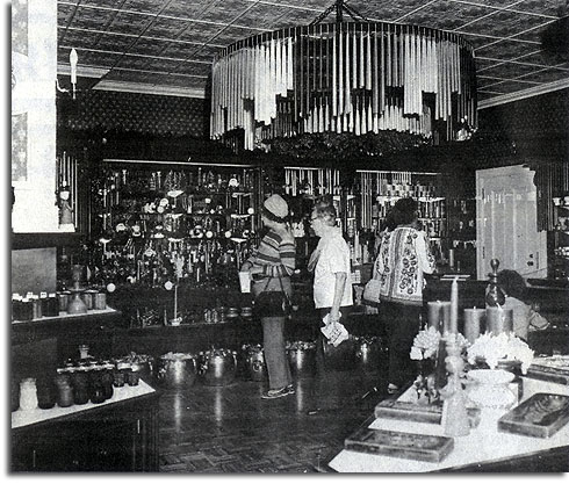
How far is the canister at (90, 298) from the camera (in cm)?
449.6
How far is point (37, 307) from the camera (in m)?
3.72
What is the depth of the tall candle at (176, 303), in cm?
744.5
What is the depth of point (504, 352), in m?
3.24
